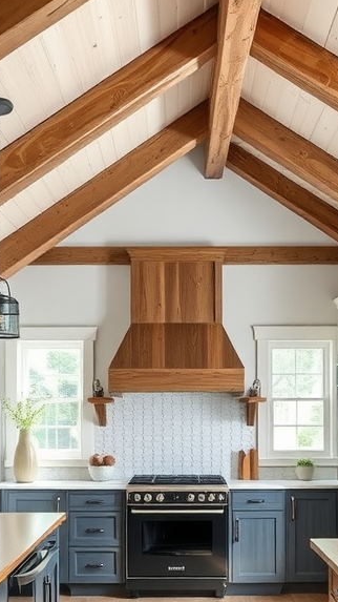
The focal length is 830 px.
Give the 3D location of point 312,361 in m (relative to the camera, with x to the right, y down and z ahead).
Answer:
(1.26, 0.53, 7.19)

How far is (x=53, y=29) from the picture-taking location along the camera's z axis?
4031mm

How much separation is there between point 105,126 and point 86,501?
3.02 metres

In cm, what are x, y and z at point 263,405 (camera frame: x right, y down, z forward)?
(82, 90, 707)

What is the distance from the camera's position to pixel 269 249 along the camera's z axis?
7.20 metres

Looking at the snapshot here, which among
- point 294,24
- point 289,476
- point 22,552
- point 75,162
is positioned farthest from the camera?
point 289,476

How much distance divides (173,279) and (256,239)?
889 mm

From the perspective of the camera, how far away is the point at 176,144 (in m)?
6.37

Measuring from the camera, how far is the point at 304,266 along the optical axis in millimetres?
7219

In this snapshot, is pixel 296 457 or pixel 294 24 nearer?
pixel 294 24

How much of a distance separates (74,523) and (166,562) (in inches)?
31.1

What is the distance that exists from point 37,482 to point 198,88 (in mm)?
3353

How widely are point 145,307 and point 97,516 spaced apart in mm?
1730

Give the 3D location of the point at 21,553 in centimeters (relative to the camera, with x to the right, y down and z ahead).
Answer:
(-61, 104, 336)

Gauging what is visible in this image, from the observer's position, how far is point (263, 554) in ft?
20.9

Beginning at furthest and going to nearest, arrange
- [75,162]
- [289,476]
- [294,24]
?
1. [289,476]
2. [75,162]
3. [294,24]

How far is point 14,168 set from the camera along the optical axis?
4.82 m

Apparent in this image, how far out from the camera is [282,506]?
6.42m

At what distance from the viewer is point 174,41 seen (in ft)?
15.8

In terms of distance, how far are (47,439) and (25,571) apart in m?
3.66

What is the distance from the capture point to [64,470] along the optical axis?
277 inches

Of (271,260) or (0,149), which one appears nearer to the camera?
(0,149)
